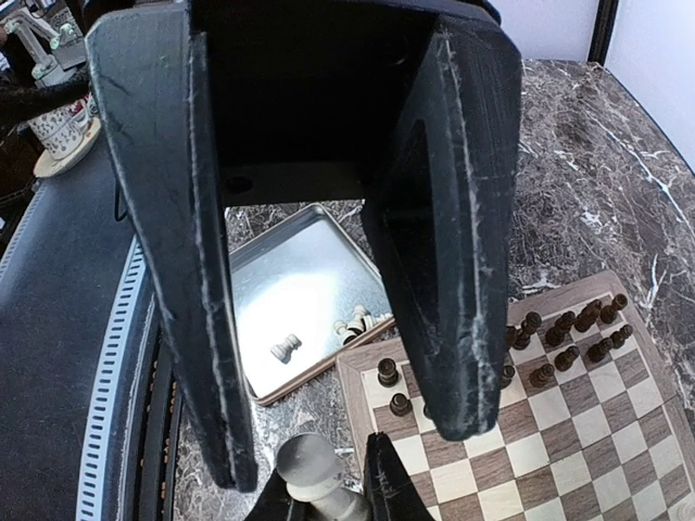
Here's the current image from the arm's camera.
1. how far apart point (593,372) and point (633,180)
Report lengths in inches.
Around 11.9 inches, point to point.
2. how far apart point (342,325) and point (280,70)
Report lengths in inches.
Around 11.2 inches, point to point.
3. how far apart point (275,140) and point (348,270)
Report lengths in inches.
Around 11.5 inches, point to point.
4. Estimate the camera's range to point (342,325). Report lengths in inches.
It's 13.3 inches away.
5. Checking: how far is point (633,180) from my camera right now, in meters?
It's roughly 0.385 meters from the lens.
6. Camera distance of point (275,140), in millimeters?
Looks like 93 millimeters.
